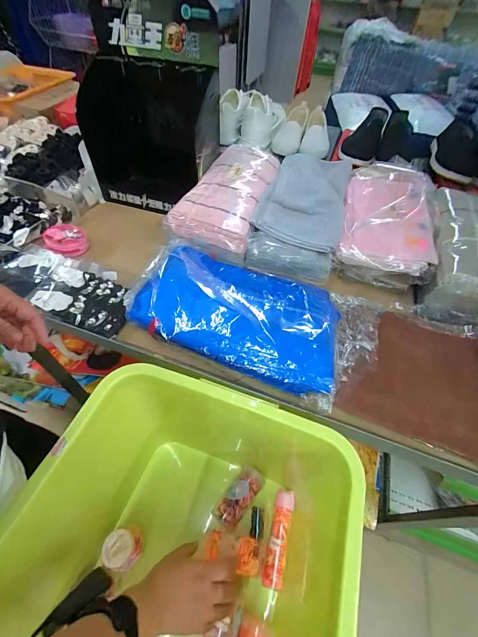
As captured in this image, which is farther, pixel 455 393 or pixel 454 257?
pixel 454 257

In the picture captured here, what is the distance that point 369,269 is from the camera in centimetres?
56.4

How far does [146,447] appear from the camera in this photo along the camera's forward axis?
1.939ft

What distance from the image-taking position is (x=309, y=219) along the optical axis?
59.6 centimetres

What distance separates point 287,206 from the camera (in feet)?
2.005

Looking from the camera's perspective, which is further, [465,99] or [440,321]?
[465,99]

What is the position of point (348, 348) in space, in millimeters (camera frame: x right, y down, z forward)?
(187, 51, 480)

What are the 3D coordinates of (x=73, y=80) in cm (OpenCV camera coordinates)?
(-60.4, -86.7, 102.0)

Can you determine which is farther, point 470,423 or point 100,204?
point 100,204

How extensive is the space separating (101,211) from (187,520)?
81.0 cm

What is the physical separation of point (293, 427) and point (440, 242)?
0.459 m

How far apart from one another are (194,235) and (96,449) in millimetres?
453

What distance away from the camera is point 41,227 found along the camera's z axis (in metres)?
0.671

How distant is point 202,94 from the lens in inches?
26.27

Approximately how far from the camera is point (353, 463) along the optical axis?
356mm

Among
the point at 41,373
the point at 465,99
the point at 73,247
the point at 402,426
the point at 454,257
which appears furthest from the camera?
the point at 465,99

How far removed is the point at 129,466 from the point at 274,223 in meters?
0.580

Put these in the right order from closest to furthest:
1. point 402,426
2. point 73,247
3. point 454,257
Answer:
point 402,426 < point 454,257 < point 73,247

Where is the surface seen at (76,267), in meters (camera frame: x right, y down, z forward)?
(-0.343, -0.107, 0.592)

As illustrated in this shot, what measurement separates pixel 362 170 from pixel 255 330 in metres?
0.507

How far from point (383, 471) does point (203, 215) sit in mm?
918

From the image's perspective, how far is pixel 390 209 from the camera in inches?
23.63

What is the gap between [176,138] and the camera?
77.2 centimetres
